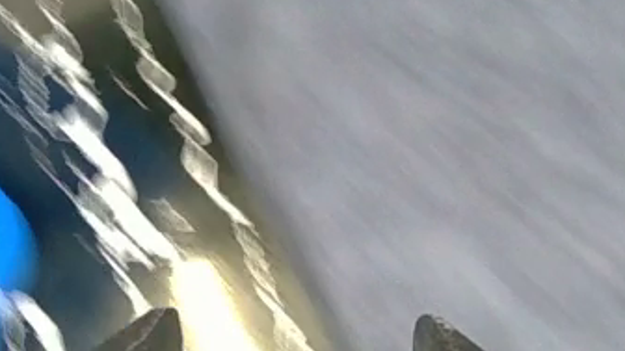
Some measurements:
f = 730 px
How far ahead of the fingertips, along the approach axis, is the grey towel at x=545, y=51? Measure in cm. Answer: ~15.1 centimeters
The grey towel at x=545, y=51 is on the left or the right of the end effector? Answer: right
